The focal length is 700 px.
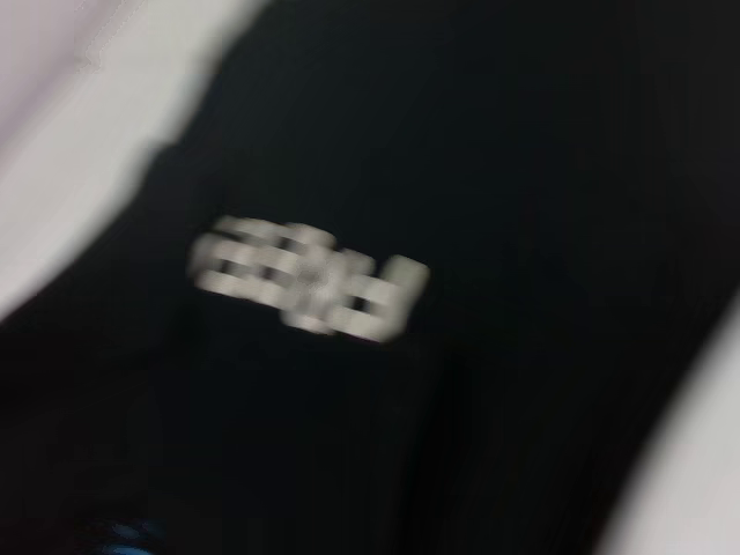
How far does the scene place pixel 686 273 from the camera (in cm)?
29.6

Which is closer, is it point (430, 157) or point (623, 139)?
point (623, 139)

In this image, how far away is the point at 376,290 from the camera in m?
0.383

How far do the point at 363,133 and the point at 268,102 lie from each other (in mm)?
136

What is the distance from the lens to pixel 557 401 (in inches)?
11.45

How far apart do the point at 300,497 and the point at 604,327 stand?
0.159 m

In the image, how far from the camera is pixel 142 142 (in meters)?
0.663

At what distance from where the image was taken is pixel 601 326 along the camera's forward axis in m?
0.301

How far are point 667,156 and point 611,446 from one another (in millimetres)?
148

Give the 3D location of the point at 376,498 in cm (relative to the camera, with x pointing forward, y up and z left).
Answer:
(30.8, -9.7, 0.0)

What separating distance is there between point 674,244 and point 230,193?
0.324 m

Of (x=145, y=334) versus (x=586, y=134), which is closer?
(x=586, y=134)

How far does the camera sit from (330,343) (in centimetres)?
37.7

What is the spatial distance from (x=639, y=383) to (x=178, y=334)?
287 millimetres

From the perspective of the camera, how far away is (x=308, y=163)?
0.495 metres

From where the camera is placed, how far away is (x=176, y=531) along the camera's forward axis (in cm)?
35.5

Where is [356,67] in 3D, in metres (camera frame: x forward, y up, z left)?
(0.539, 0.162, 0.016)

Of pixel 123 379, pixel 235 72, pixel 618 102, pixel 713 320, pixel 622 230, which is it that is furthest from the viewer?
pixel 235 72

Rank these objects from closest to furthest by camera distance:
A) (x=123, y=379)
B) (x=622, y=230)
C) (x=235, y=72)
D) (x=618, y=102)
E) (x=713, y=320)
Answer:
1. (x=713, y=320)
2. (x=622, y=230)
3. (x=618, y=102)
4. (x=123, y=379)
5. (x=235, y=72)

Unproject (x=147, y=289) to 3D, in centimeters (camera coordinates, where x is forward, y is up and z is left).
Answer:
(49.7, -0.8, 16.2)

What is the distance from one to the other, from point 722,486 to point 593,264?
4.45 inches

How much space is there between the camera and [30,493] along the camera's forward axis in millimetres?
431

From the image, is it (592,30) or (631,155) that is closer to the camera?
(631,155)
